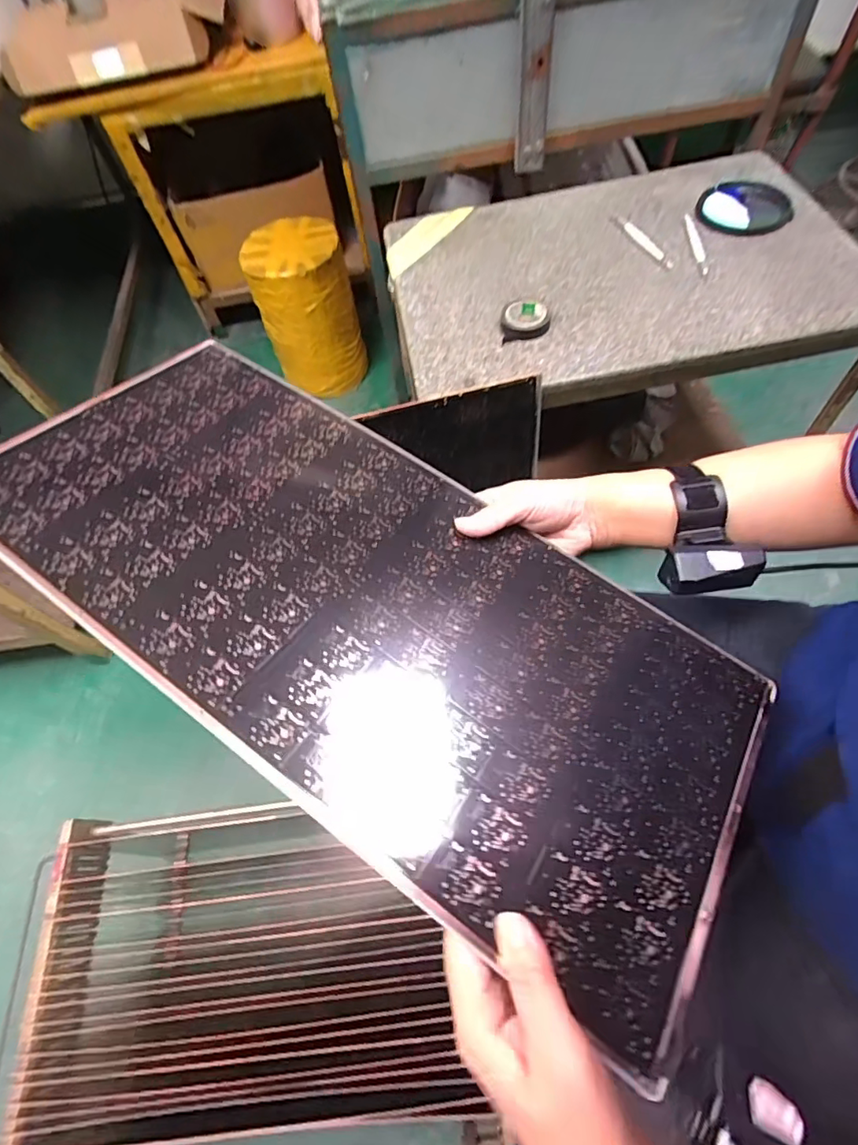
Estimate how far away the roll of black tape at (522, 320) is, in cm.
71.2
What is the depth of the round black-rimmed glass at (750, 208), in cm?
80.4
